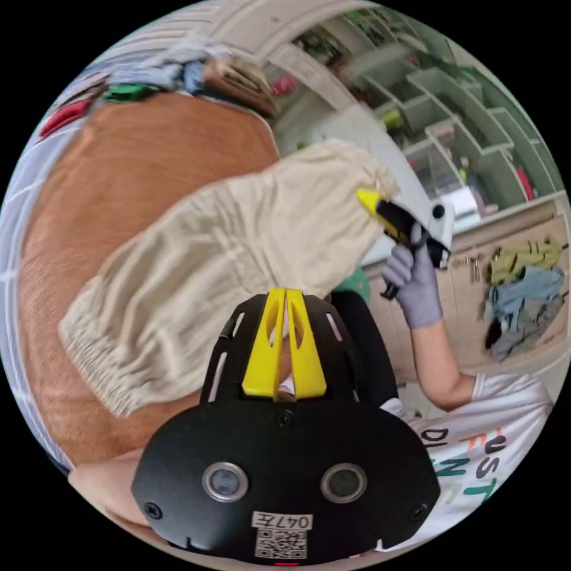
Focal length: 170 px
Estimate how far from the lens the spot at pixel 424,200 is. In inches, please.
About 36.0 inches from the camera.
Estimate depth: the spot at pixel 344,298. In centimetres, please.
Around 53.0 centimetres.
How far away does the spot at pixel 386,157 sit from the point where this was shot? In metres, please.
The camera is 1.009 metres from the spot at pixel 386,157.
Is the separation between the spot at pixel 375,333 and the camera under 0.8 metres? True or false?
True
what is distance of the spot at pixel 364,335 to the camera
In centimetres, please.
44.4 centimetres from the camera.
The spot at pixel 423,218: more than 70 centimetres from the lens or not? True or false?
True
